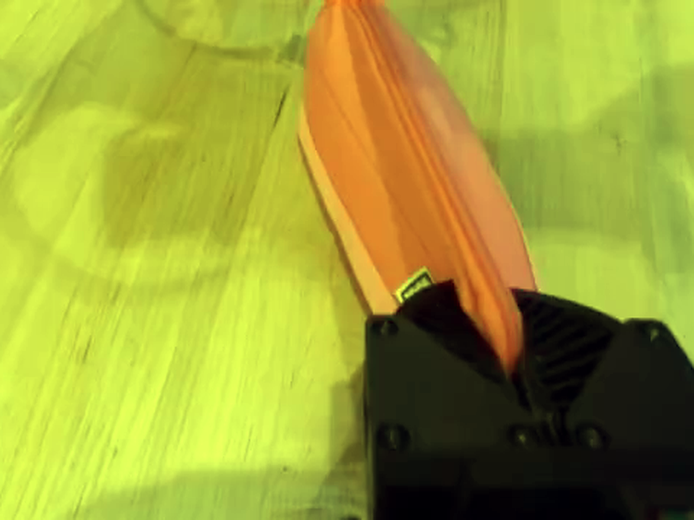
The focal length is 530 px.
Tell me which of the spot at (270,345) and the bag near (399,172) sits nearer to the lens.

bag near (399,172)

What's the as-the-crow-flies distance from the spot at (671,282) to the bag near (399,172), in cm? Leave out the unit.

18.4

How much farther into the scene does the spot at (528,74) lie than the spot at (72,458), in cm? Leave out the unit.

12.1

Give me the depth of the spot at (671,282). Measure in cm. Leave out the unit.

28.6

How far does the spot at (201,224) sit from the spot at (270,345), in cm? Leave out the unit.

7.9

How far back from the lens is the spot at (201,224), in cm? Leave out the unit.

28.6

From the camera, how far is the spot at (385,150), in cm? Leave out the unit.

21.1

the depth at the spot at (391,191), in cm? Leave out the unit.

20.8

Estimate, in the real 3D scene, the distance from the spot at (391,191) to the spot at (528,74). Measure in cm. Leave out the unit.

20.2

